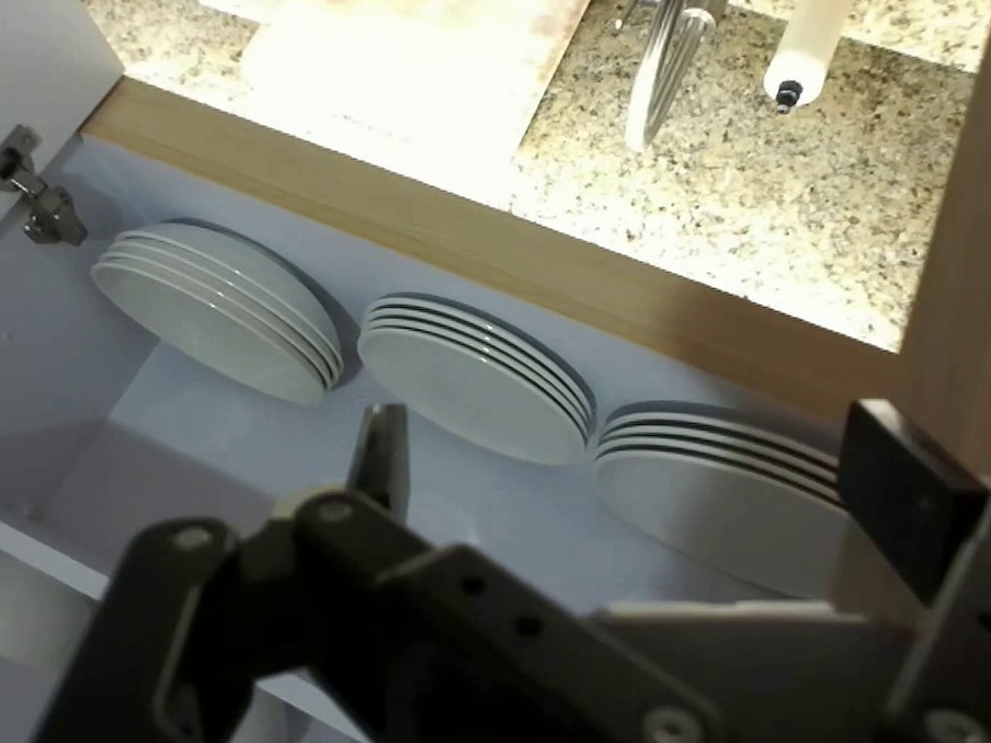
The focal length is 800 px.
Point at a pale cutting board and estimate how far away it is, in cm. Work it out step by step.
Position in the image: (408, 49)
Opposite edges: (241, 67), (554, 67)
Apparent span = 554 − 241 = 313 px
True span ≈ 38.6 cm
Distance = focal length × true span ÷ apparent span = 800 × 38.6 ÷ 313 = 98.7 cm
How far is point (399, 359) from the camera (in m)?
0.678
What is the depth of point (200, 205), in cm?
68.4
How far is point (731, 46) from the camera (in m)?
1.018
